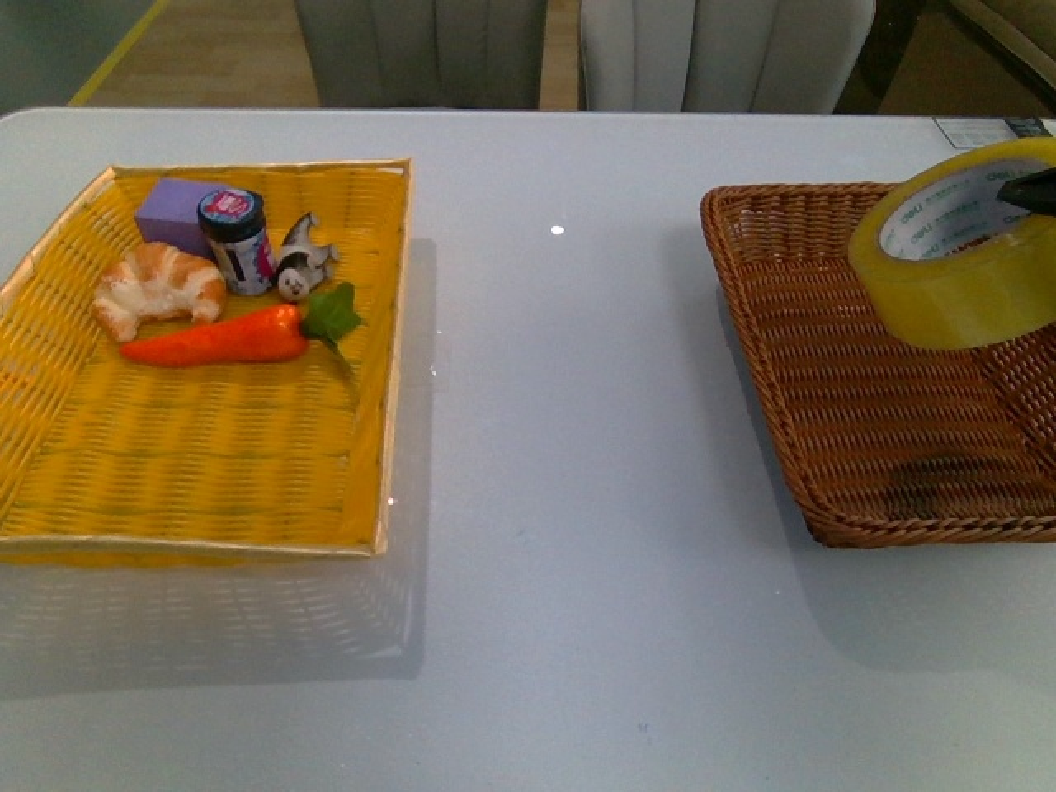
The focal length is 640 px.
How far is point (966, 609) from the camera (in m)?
0.407
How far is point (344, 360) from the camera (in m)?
0.515
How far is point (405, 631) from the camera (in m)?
0.404
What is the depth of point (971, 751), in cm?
36.7
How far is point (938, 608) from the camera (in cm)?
40.6
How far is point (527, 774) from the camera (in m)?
0.363
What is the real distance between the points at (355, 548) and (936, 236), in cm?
39.0
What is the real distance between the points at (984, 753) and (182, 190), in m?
0.714
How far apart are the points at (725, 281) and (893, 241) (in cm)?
14.9
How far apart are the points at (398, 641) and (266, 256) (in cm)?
34.9
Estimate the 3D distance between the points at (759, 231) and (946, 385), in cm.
20.7
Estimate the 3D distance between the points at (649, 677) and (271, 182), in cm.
53.9
